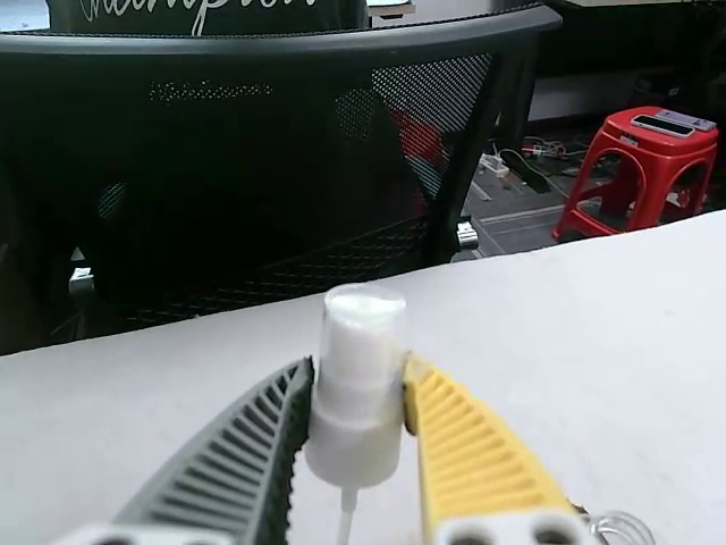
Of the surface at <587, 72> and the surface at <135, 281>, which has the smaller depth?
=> The surface at <135, 281>
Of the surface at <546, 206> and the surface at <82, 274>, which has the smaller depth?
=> The surface at <82, 274>
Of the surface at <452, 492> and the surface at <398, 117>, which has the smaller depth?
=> The surface at <452, 492>
